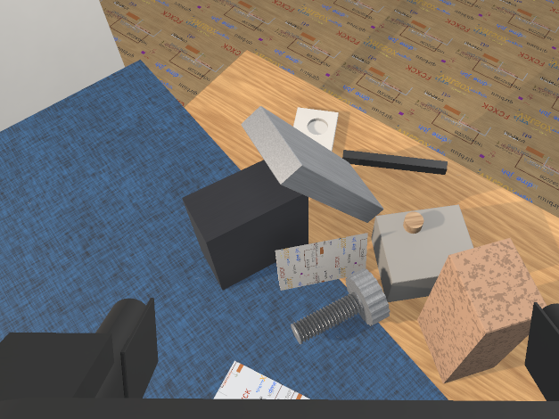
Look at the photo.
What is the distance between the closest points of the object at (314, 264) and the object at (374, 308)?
10 millimeters

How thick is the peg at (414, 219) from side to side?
17 millimeters

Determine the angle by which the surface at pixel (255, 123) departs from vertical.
58°

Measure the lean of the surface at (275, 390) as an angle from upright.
90°

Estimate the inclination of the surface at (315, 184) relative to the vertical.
0°

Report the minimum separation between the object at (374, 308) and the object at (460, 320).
29 millimeters

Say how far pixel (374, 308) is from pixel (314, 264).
69 millimeters

